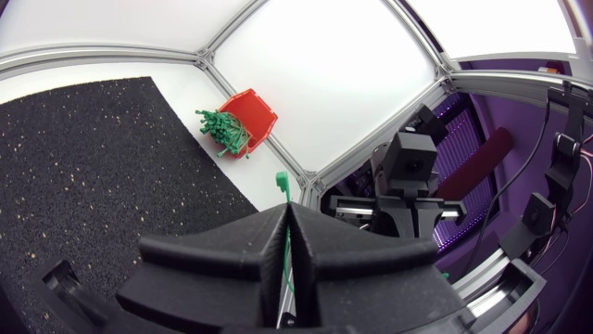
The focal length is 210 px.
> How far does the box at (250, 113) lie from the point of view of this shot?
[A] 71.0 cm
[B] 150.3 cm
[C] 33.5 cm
[A]
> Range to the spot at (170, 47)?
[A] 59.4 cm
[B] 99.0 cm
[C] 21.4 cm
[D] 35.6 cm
[A]
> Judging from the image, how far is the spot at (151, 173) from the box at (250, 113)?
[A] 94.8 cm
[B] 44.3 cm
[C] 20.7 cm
[B]
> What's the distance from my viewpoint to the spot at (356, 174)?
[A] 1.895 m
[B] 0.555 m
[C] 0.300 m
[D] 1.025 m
[A]
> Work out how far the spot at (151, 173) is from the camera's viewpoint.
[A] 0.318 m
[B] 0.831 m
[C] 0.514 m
[A]
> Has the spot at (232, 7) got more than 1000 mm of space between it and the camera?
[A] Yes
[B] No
[B]
